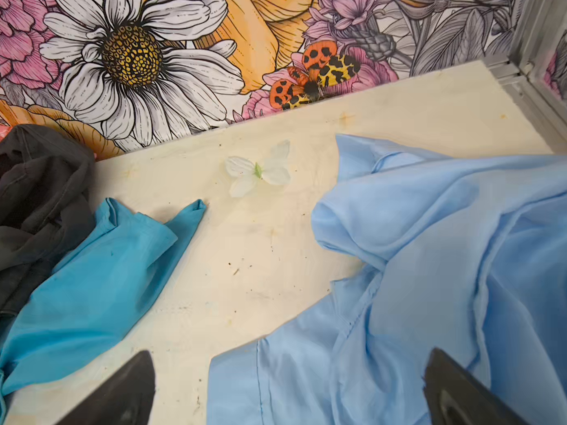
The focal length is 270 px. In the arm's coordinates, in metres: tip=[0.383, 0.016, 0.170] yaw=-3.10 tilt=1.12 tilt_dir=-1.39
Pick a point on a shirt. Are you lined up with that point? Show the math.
Shirt: pixel (456, 288)
Where the gripper would land if it went straight down: (337, 395)
Error right in the picture ≈ 0.078 m
Error up in the picture ≈ 0.039 m
Picture right, in the arm's axes = (cos(yaw), sin(yaw)) = (cos(-3.10), sin(-3.10)) = (-0.999, -0.042)
Picture up, in the arm's axes = (-sin(yaw), cos(yaw)) = (0.042, -0.999)
Move = error right × picture right + error up × picture up = 0.078 × (-0.999, -0.042) + 0.039 × (0.042, -0.999) = (-0.076, -0.042) m
Goal = tip + move = (0.383, 0.016) + (-0.076, -0.042) = (0.307, -0.026) m
Distance to move = √((-0.076)² + (-0.042)²) = 0.087 m
Lined up (within 0.02 m)? 0.087 ≥ 0.02, so no
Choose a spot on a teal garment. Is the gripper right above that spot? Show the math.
Teal garment: pixel (95, 288)
Where the gripper would land if it went straight down: (337, 395)
Error right in the picture ≈ -0.264 m
Error up in the picture ≈ 0.103 m
Picture right, in the arm's axes = (cos(yaw), sin(yaw)) = (cos(-3.10), sin(-3.10)) = (-0.999, -0.042)
Picture up, in the arm's axes = (-sin(yaw), cos(yaw)) = (0.042, -0.999)
Move = error right × picture right + error up × picture up = -0.264 × (-0.999, -0.042) + 0.103 × (0.042, -0.999) = (0.268, -0.092) m
Goal = tip + move = (0.383, 0.016) + (0.268, -0.092) = (0.651, -0.076) m
Distance to move = √(0.268² + (-0.092)²) = 0.283 m
Lined up (within 0.02 m)? 0.283 ≥ 0.02, so no
